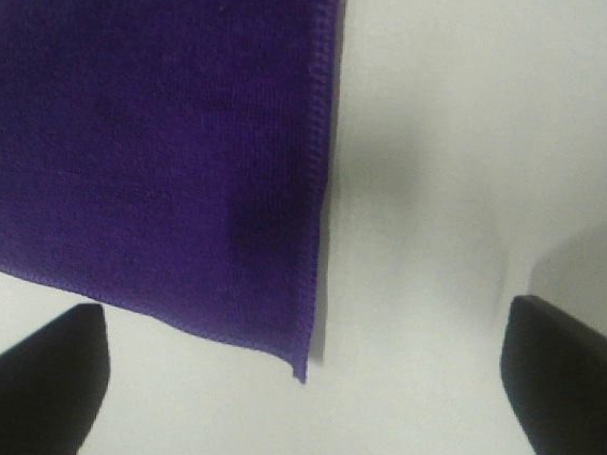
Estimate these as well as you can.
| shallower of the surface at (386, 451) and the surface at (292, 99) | the surface at (292, 99) |
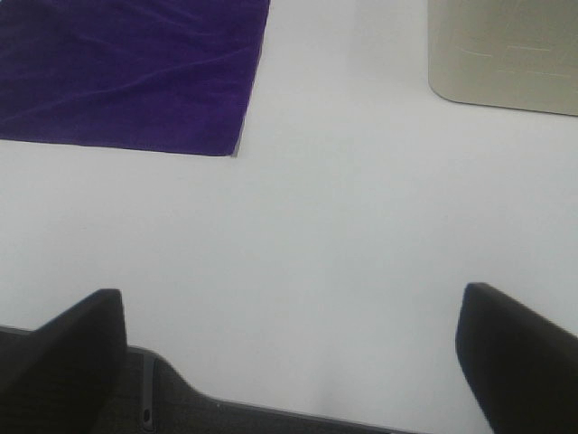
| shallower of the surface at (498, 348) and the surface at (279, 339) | the surface at (498, 348) |
